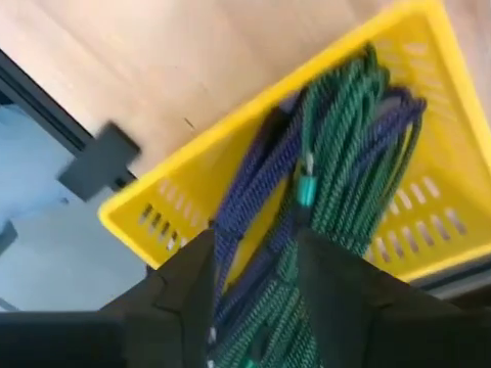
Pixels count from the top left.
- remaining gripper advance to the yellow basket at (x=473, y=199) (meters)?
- approximately 0.044m
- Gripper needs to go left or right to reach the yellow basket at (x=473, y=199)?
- right
